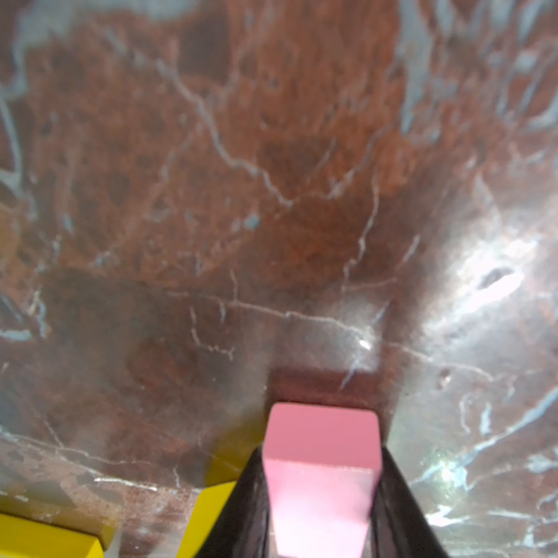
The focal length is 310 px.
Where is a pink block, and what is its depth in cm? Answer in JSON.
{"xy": [323, 442], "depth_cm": 7.8}
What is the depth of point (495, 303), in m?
0.063
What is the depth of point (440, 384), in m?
0.077
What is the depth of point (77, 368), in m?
0.090
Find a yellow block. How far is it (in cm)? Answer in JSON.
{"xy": [1, 535], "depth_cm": 15.9}
